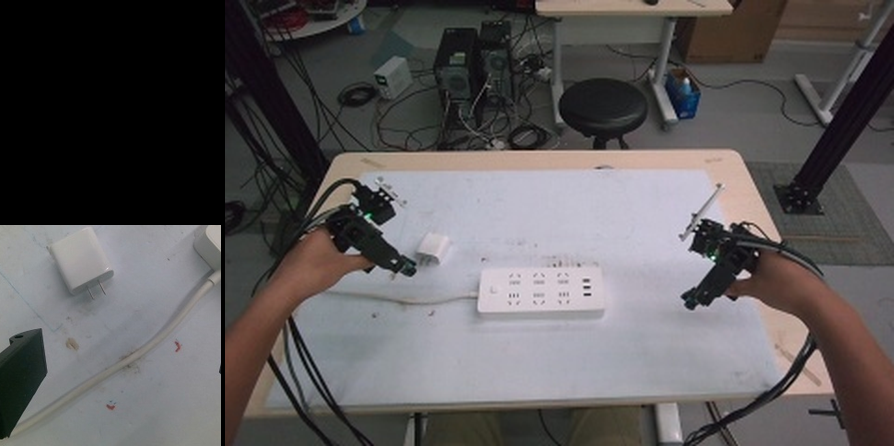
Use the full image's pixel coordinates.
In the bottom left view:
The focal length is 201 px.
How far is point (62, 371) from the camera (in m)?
0.22
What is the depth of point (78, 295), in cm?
21.8
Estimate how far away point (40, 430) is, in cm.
21.9
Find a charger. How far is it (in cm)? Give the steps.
Position in the image: (81, 259)
Edge pixels: (61, 276), (105, 255)
Apparent size = √((105 − 61)² + (276 − 255)²) = 49 px
True size ≈ 4.6 cm
Distance = focal length × true size / apparent size = 201 × 4.6 / 49 = 18.9 cm
